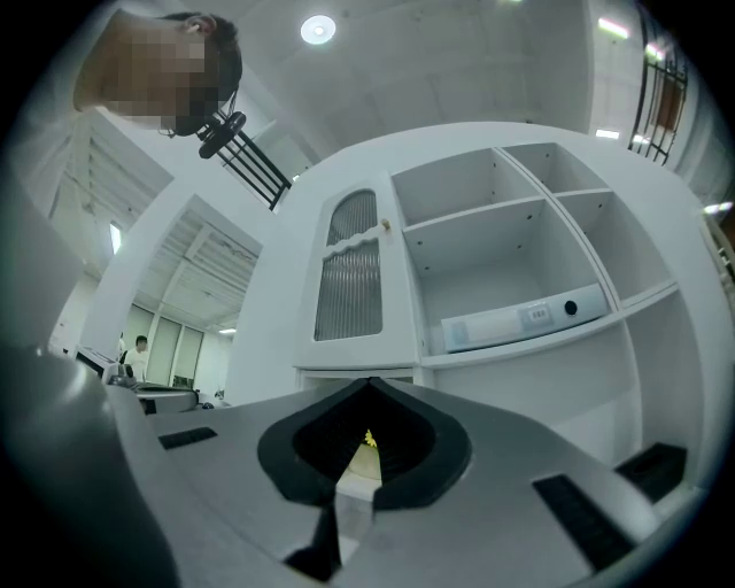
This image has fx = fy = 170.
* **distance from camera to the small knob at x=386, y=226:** 41.9 cm
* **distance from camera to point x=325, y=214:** 61.8 cm
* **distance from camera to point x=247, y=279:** 237.7 cm
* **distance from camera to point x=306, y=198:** 151.4 cm
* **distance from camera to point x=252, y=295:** 118.1 cm
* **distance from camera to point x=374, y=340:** 32.0 cm
